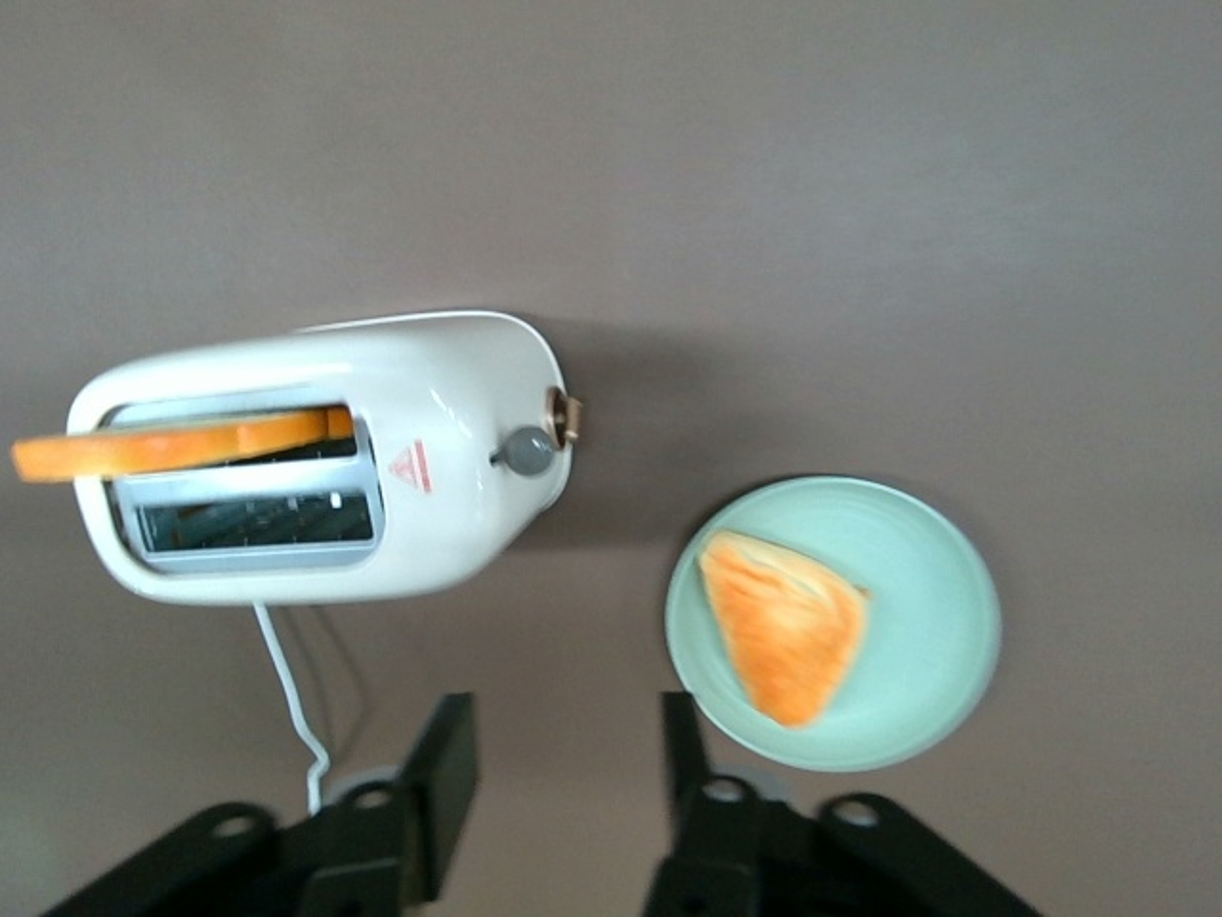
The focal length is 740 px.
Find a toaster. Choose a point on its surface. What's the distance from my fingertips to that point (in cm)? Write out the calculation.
Where the fingertips would meet: pixel (573, 713), depth ≈ 15.5 cm
Toaster: pixel (392, 507), depth ≈ 33.7 cm
Forward = object depth − fingertip depth = 33.7 − 15.5 = 18.2 cm
Right of the fingertips ≈ -9.4 cm
Down from the fingertips ≈ -3.2 cm
Distance = √(forward² + right² + down²) = √(18.2² + (-9.4)² + (-3.2)²) = 20.7 cm
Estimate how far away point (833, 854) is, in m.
0.097
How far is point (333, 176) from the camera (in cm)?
47.1
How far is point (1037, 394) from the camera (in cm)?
43.2
